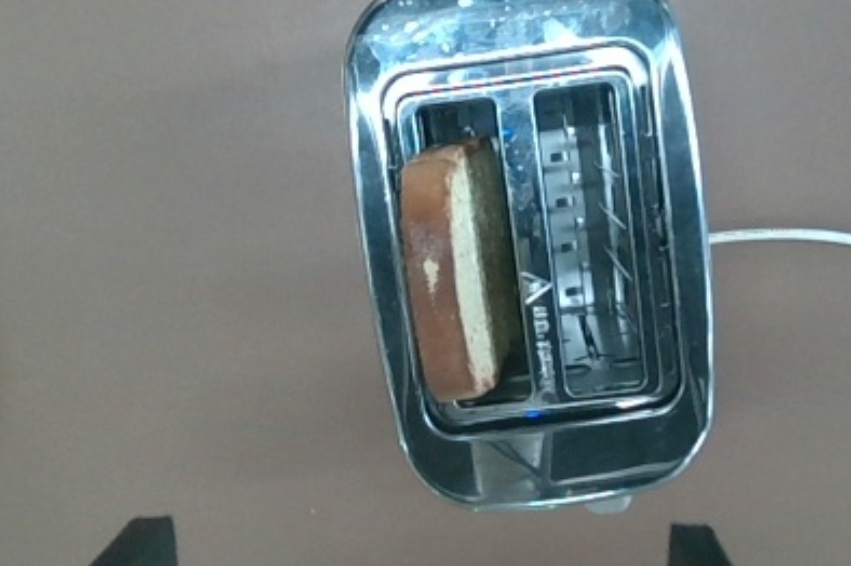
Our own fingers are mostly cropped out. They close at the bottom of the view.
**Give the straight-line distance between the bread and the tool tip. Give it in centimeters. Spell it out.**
eighteen centimetres

